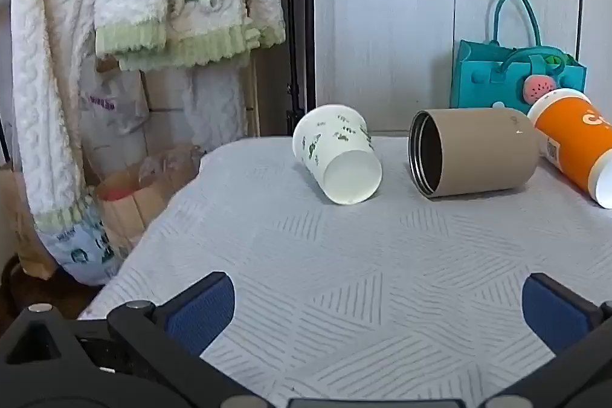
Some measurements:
Operator: Give your best guess for how wide the beige tumbler located at <460, 151> is.
Robot: approximately 7.2 cm
Operator: What is the real-world size of the beige tumbler located at <460, 151> at its longest?
Robot: approximately 12.0 cm
Operator: Identify the one closer to the camera: the orange cup located at <584, 145> or the teal bag located at <490, 72>.
Robot: the orange cup
